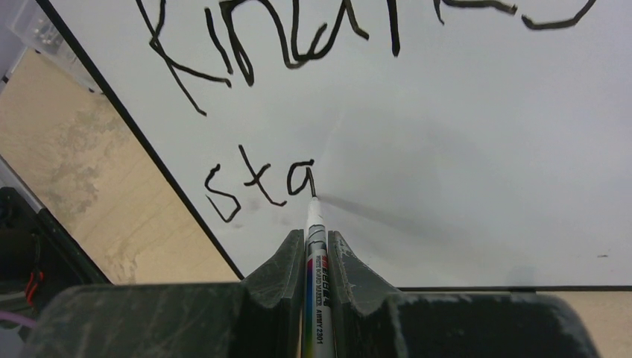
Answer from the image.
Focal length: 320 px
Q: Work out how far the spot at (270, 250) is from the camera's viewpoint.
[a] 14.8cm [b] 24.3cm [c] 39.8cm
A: [b]
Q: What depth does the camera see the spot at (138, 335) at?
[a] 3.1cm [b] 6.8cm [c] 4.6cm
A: [a]
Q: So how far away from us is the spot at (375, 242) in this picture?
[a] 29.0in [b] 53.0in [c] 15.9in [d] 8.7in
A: [d]
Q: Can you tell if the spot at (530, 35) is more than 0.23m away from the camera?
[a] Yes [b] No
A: [b]
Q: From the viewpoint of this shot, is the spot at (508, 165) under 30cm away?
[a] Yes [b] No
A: [a]
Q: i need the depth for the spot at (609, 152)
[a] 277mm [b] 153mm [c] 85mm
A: [b]
